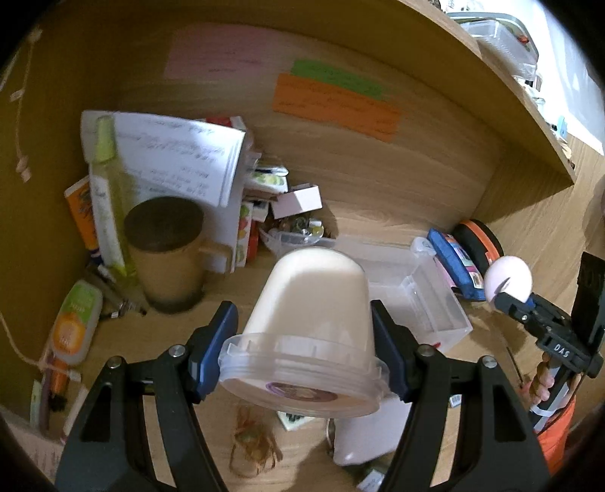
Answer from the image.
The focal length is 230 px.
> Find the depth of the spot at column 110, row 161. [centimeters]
16.4 cm
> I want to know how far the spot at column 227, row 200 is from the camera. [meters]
0.194 m
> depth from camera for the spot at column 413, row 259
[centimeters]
36.7 cm
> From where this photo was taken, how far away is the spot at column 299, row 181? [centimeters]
38.5 cm
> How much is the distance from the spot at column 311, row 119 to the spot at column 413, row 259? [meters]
0.283 m
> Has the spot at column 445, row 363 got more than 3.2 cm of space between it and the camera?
yes
